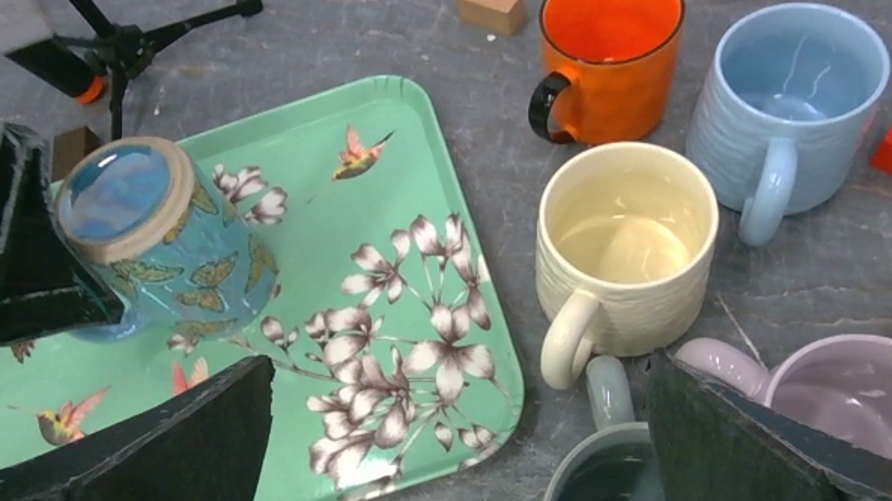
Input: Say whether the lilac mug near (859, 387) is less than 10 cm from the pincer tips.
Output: nope
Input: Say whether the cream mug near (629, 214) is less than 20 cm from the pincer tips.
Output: nope
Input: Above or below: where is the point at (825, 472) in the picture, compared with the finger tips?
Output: below
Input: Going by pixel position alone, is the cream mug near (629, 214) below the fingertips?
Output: nope
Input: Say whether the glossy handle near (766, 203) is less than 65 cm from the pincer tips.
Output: yep
